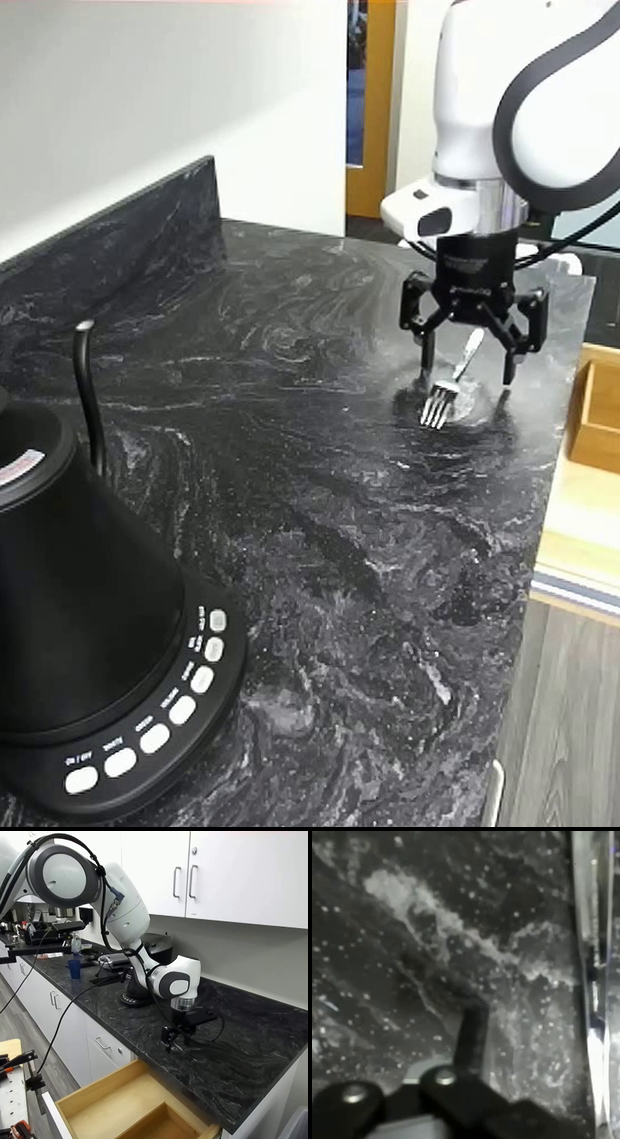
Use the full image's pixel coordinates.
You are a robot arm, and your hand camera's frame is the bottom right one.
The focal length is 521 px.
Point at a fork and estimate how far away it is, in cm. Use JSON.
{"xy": [596, 929], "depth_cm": 15.0}
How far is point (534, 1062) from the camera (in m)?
0.166
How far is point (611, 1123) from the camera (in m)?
0.177
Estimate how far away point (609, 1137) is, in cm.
16.6
